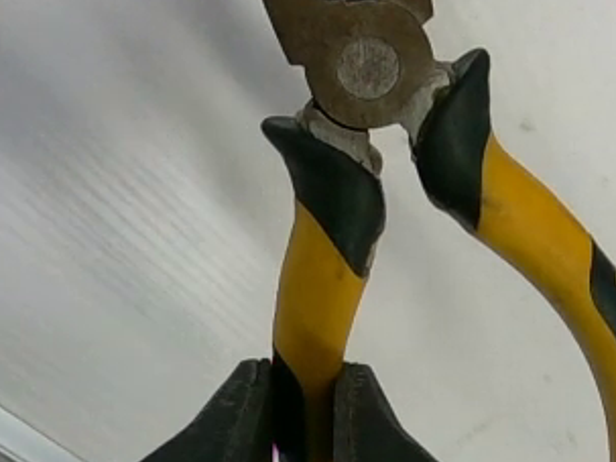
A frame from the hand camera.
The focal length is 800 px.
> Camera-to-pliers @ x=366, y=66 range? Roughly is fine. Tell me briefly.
It's 5 inches away.
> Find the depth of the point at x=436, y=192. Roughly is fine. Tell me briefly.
Its depth is about 5 inches.
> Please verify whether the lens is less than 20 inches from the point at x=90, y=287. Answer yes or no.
yes
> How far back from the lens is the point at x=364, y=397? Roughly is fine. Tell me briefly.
5 inches.
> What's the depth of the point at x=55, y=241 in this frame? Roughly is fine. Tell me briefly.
Roughly 8 inches.
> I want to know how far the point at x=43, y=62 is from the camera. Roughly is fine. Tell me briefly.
It's 8 inches away.
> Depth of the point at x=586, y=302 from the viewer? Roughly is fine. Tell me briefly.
I'd estimate 5 inches.
